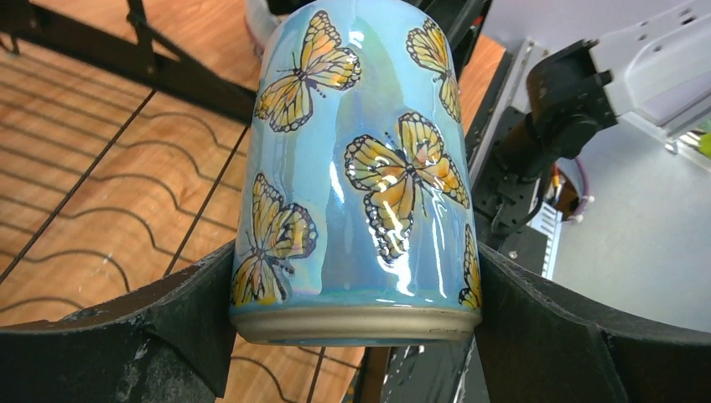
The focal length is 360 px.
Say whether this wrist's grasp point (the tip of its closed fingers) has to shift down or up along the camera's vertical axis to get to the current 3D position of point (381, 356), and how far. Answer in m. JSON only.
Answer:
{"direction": "down", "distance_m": 0.109}

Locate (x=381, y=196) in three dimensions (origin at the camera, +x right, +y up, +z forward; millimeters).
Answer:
(5, 2, 101)

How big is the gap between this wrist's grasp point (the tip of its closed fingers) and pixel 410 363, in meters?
0.201

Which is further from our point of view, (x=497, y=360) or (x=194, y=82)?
(x=194, y=82)

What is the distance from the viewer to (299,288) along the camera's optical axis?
9.2 cm

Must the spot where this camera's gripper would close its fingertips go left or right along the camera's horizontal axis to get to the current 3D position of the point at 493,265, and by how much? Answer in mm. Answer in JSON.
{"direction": "right", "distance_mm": 44}

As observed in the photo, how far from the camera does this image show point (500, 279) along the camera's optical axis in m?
0.109

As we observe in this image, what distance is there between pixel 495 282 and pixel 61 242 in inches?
12.31

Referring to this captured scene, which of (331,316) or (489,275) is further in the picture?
(489,275)

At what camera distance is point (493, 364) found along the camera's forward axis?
0.374ft

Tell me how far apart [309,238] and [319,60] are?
0.059 metres

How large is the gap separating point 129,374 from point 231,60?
16.08 inches

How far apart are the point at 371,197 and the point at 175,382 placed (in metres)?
0.065

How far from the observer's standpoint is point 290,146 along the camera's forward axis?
10.9 cm

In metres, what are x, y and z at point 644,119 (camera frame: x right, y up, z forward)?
(0.491, 0.149, 0.623)

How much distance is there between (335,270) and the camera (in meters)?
0.092

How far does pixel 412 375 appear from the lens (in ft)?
0.992

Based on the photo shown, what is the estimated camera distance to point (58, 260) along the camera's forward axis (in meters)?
0.265

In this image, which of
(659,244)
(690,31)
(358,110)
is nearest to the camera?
(358,110)

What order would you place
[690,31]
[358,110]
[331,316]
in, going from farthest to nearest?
1. [690,31]
2. [358,110]
3. [331,316]

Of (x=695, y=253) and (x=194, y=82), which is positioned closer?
(x=194, y=82)

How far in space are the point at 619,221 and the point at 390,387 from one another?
38.7 centimetres

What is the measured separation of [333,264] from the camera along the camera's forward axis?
0.305ft

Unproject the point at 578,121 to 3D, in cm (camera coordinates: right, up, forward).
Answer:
(20.4, 7.9, 34.0)

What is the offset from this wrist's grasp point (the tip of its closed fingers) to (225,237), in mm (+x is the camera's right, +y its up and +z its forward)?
(-115, -10, 162)

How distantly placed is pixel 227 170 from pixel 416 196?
279mm

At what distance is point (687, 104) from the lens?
602 millimetres
